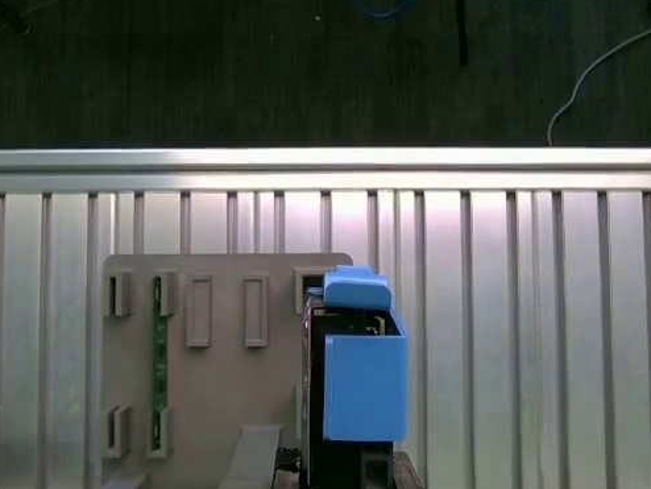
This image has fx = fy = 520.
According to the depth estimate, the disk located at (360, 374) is 4.8 in from the camera.
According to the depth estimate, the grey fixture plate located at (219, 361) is 16.7 in from the camera.
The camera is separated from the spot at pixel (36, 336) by 16.8 in.
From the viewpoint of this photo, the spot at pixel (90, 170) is 17.2 in away.
